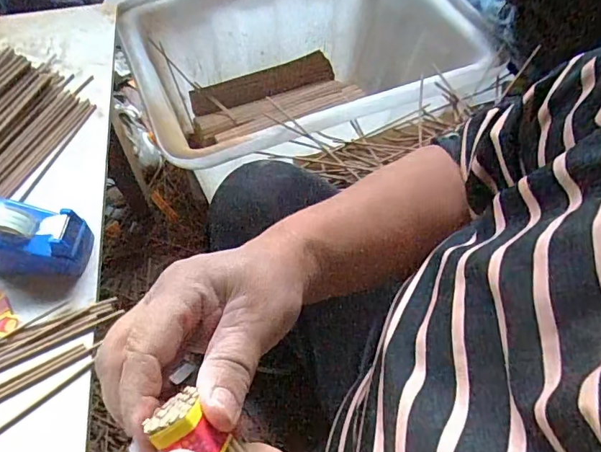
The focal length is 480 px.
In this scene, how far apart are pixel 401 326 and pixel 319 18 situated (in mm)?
901

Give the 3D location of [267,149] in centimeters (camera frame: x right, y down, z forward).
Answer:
(-5.1, -11.1, 69.9)

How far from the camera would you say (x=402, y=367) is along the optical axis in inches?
9.28

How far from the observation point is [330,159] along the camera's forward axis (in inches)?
26.54

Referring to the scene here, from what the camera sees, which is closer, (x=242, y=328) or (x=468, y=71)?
(x=242, y=328)

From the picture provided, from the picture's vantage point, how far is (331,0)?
1002 mm

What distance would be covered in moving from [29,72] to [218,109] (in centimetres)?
47.5

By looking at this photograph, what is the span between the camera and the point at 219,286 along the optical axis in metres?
0.21

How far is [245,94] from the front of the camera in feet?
3.29

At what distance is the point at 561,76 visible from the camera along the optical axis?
0.27 m

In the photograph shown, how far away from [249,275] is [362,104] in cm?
55.8

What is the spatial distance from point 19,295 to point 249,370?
32.1cm

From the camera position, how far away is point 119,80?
1146 mm

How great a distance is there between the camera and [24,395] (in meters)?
0.37

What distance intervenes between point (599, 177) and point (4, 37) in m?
0.71

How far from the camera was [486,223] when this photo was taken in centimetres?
26.7

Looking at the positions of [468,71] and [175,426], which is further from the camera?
[468,71]

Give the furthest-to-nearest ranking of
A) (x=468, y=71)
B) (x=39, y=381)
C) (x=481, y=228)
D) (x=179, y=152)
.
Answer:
1. (x=468, y=71)
2. (x=179, y=152)
3. (x=39, y=381)
4. (x=481, y=228)

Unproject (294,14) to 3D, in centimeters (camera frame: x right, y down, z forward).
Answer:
(-1.8, -43.8, 99.5)

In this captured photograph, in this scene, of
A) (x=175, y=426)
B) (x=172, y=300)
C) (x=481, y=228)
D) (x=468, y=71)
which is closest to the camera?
(x=175, y=426)

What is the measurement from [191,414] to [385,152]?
0.59 meters

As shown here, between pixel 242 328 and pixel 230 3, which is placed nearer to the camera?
pixel 242 328

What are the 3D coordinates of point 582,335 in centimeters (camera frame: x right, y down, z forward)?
(9.4, 3.7, 18.3)
